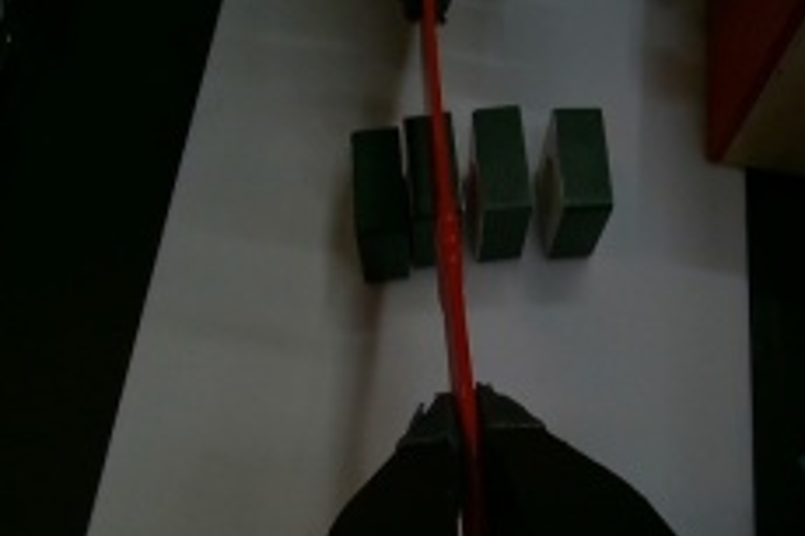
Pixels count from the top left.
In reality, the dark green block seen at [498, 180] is 25mm wide.
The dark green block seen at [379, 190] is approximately 21mm in width.
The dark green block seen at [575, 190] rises 39mm from the table.
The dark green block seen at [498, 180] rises 39mm from the table.
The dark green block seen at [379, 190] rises 39mm from the table.
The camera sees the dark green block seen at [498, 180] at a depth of 227mm.
